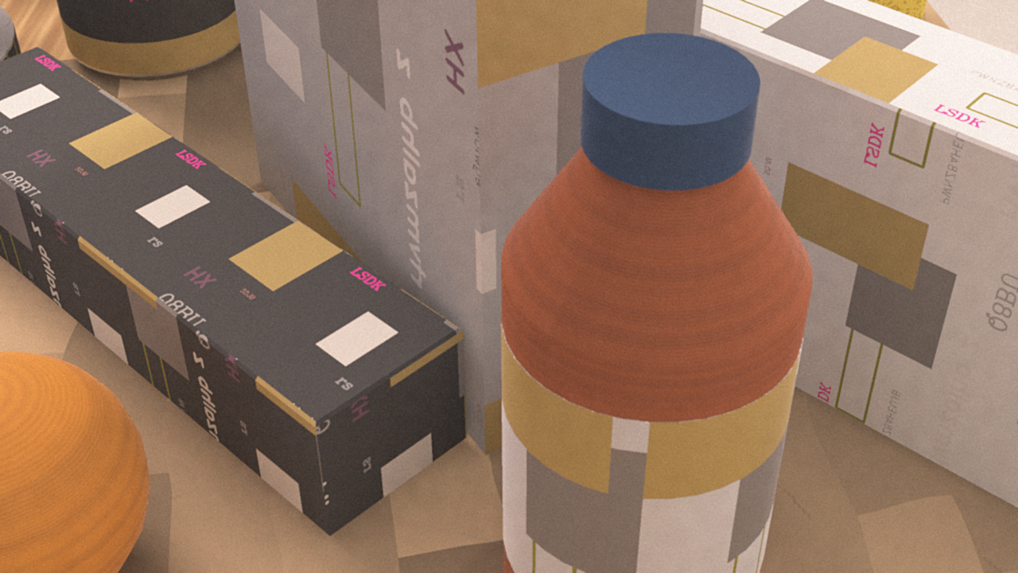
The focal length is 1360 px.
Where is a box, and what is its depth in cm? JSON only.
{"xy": [223, 298], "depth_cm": 33.2}
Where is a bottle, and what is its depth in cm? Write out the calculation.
Pixel: (650, 327)
Opposite edges: (501, 302), (809, 302)
Apparent size = 809 − 501 = 308 px
Physical size ≈ 5.6 cm
Depth = focal length × physical size / apparent size = 1360 × 5.6 / 308 = 24.7 cm
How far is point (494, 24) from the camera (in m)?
0.267
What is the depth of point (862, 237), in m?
0.320
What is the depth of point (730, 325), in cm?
23.5
